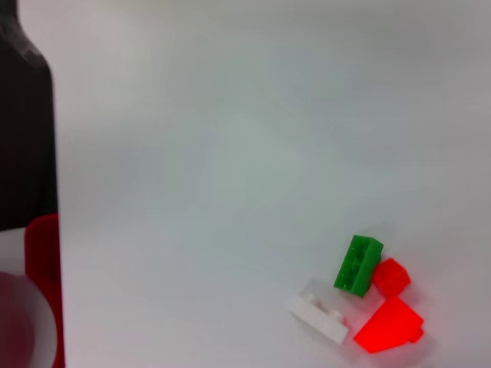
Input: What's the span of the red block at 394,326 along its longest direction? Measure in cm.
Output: Somewhere around 3.0 cm.
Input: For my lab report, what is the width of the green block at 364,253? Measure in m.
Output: Something like 0.016 m.
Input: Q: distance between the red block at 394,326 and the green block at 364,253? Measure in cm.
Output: About 4.0 cm apart.
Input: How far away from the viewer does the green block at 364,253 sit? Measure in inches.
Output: 10.0 in from the camera.
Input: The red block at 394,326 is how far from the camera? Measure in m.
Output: Estimated at 0.243 m.
